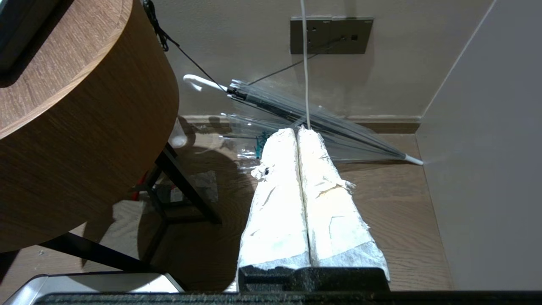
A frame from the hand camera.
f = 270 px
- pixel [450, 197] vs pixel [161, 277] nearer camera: pixel [161, 277]
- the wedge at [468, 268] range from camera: not in the image
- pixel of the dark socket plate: [331, 35]
